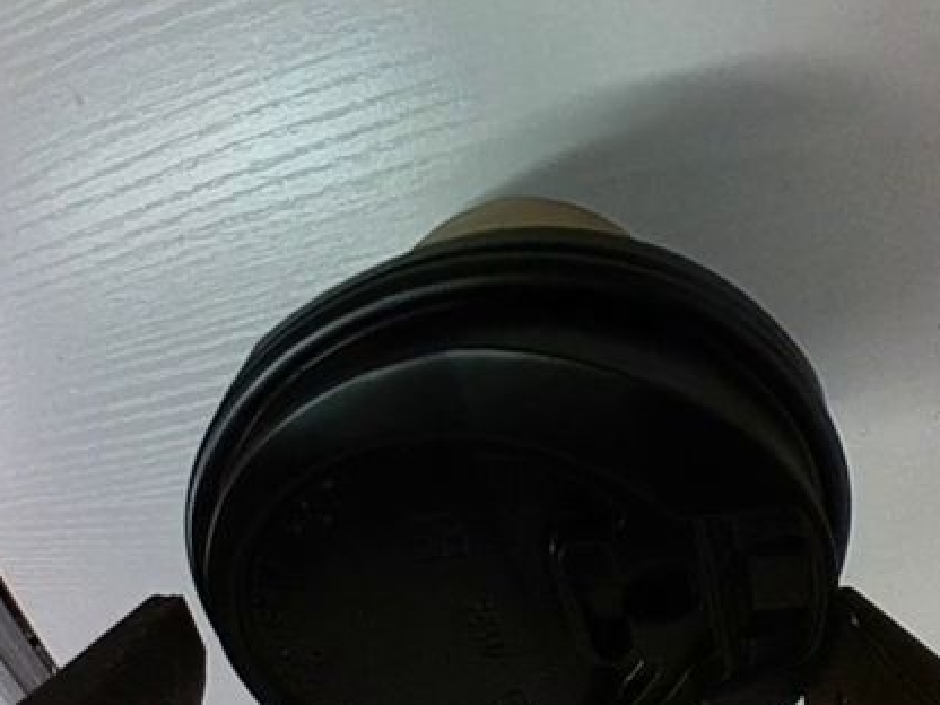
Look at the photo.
whats the distance to the black lid at pixel (x=518, y=495) from the gripper fingers
Reply in plain English.
Distance from the fingertips to the black lid at pixel (x=518, y=495): 2.9 cm.

